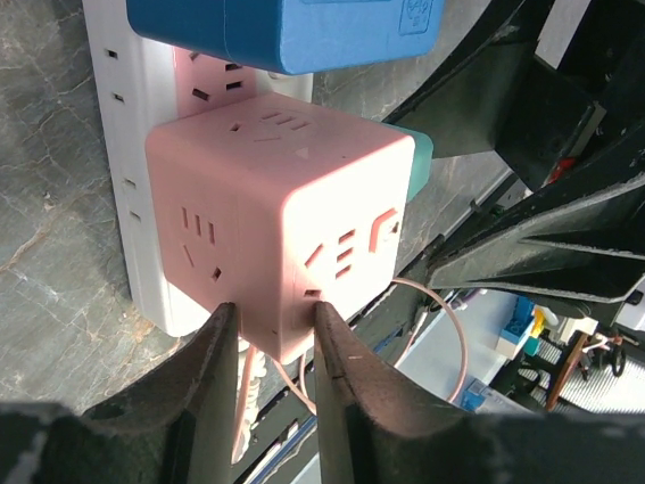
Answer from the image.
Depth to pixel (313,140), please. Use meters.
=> 0.141 meters
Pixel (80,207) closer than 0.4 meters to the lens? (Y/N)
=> Y
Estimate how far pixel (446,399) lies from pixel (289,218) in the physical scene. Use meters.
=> 0.692 meters
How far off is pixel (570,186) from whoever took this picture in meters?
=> 0.171 meters
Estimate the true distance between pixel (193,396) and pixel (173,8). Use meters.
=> 0.087 meters
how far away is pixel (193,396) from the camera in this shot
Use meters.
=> 0.076 meters
